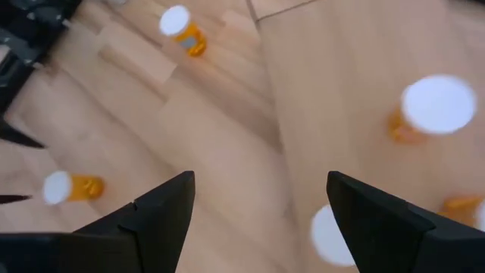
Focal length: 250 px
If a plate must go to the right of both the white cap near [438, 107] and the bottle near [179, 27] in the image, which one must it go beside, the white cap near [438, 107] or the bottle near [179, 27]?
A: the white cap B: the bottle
A
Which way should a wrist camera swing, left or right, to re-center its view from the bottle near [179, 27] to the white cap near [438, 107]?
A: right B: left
A
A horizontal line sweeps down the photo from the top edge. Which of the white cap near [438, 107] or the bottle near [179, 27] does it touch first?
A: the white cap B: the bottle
B
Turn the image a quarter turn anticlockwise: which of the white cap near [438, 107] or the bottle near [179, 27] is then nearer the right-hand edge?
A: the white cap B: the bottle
A
